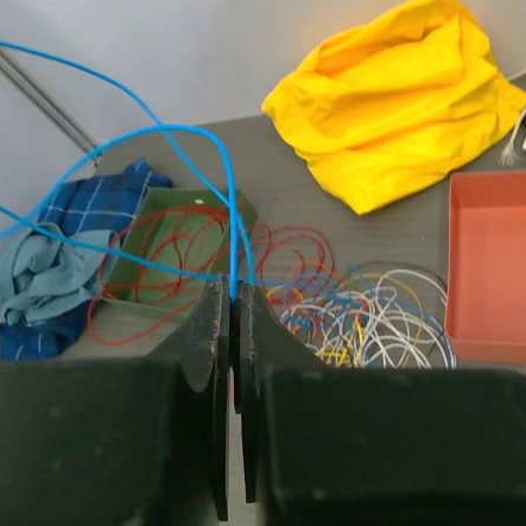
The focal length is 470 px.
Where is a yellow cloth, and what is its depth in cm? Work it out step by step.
Position in the image: (403, 97)
Opposite edges: (345, 30), (446, 175)
Apparent size = sqrt((446 - 345)**2 + (175 - 30)**2) = 177 px
Real size ~ 22.5 cm
Distance from the camera = focal length * real size / apparent size = 470 * 22.5 / 177 = 59.7 cm
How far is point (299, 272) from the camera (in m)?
0.630
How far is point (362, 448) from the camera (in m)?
0.031
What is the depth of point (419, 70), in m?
0.570
